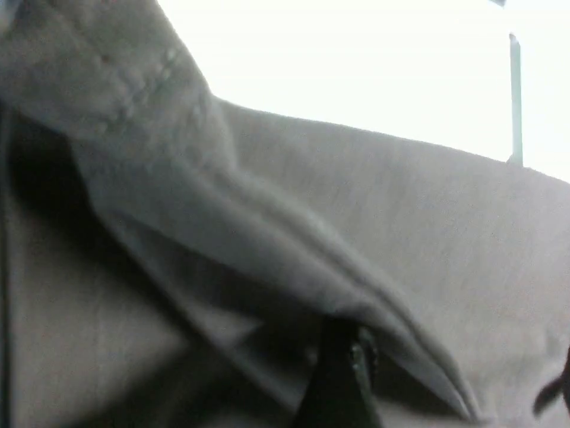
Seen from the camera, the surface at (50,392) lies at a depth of 4.0 inches.
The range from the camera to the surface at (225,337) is 4.9 inches.
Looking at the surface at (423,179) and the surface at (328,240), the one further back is the surface at (423,179).
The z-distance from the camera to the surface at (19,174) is 4.0 inches.
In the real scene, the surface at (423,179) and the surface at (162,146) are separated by 3.8 inches, point to point.
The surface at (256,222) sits 4.9 inches from the camera.
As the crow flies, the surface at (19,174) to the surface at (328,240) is 2.9 inches.
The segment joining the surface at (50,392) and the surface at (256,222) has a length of 2.2 inches.
